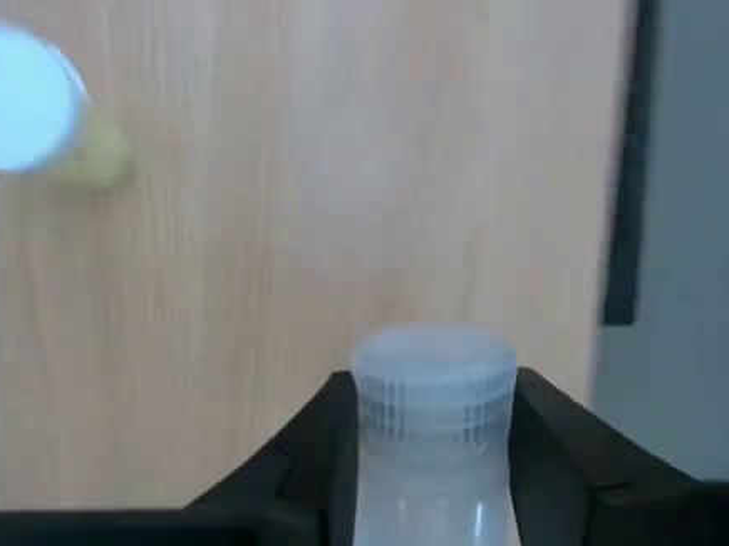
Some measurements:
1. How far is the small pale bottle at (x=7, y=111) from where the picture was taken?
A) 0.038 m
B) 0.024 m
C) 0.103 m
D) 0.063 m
C
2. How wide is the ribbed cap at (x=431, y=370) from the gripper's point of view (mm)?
26 mm.
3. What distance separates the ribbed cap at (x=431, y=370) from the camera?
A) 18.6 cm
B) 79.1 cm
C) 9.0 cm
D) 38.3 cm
C
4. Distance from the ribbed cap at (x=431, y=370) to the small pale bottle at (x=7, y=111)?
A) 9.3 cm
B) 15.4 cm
A
